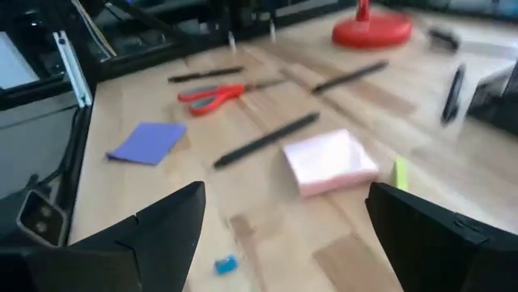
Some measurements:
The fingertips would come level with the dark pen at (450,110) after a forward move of 20.2 cm.
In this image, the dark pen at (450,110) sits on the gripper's right.
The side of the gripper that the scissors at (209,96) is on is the left.
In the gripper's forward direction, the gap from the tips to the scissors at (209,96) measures 31.3 cm.
